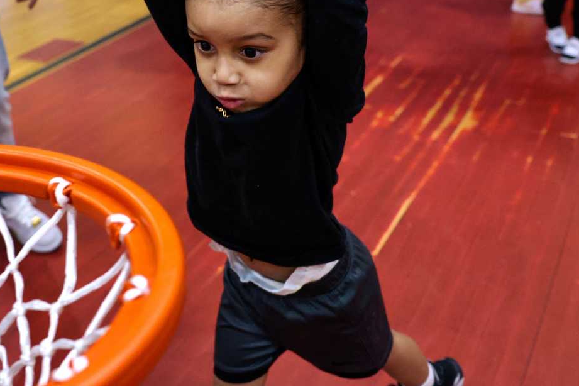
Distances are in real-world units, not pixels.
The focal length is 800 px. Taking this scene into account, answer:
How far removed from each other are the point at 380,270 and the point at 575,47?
7.85 ft

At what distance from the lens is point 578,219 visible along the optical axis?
3005 millimetres

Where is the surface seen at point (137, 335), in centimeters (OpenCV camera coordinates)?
(-20, 19, 107)

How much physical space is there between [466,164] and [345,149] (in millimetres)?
497

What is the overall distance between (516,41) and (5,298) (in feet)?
11.2

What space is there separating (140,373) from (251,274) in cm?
55

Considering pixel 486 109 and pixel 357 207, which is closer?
pixel 357 207

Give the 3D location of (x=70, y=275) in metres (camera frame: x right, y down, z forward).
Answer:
(-0.42, 0.16, 1.54)

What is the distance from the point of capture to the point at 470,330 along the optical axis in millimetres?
2442

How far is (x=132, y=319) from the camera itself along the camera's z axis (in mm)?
1114

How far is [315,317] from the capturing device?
1.56 metres

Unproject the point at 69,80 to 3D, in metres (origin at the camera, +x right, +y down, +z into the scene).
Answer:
(-1.14, -0.58, 4.05)

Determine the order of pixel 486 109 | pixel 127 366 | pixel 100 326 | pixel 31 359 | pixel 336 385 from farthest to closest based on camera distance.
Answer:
pixel 486 109
pixel 336 385
pixel 100 326
pixel 31 359
pixel 127 366

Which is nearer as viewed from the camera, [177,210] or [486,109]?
[177,210]

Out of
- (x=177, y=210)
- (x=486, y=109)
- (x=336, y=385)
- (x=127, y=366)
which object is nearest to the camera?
(x=127, y=366)

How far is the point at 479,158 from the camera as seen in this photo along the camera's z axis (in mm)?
3413

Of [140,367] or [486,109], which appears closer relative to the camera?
[140,367]

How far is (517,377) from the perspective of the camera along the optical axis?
228 cm

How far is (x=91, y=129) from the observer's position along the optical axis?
139 inches

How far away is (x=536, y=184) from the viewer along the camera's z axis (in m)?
3.24

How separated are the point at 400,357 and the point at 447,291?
79cm

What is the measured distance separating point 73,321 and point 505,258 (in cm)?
141

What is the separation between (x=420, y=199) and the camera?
122 inches
